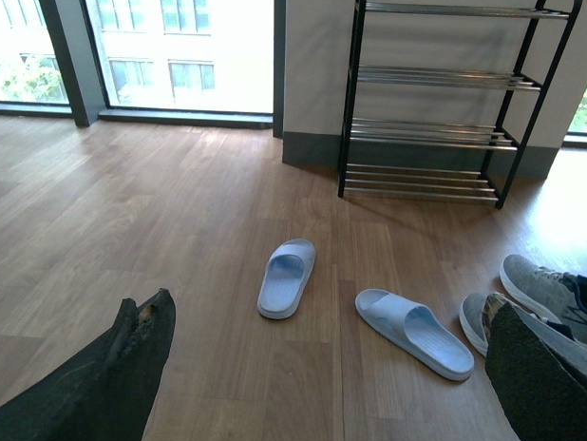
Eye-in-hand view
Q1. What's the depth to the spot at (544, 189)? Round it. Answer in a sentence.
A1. The distance between the camera and the spot at (544, 189) comes out to 1.2 m.

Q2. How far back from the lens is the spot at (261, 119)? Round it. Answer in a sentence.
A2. The spot at (261, 119) has a depth from the camera of 1.7 m.

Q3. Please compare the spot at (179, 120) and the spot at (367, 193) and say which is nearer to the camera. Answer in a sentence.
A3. Of the spot at (179, 120) and the spot at (367, 193), nearest the camera position is the spot at (367, 193).

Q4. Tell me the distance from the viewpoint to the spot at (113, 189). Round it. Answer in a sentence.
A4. From the viewpoint of this photo, the spot at (113, 189) is 1.2 m away.

